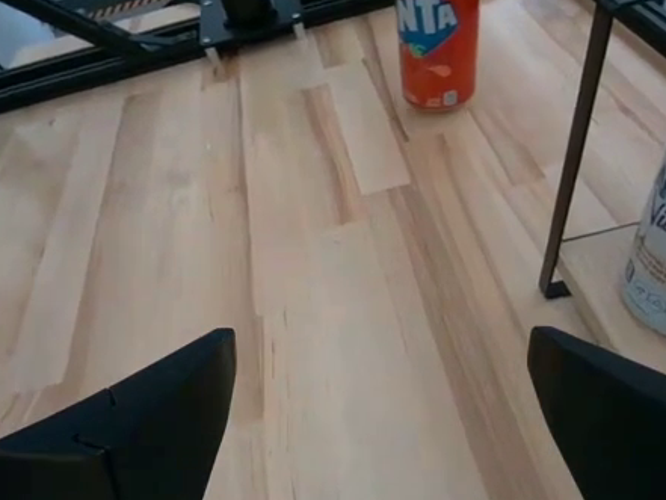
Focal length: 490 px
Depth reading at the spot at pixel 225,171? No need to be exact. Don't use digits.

forty-five centimetres

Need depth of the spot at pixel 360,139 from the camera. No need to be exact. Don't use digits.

forty-five centimetres

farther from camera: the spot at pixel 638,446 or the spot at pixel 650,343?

the spot at pixel 650,343

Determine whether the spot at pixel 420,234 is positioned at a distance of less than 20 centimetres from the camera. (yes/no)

no

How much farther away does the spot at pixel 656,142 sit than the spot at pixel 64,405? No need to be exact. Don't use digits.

six centimetres

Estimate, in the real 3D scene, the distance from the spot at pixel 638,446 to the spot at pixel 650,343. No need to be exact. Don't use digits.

nineteen centimetres

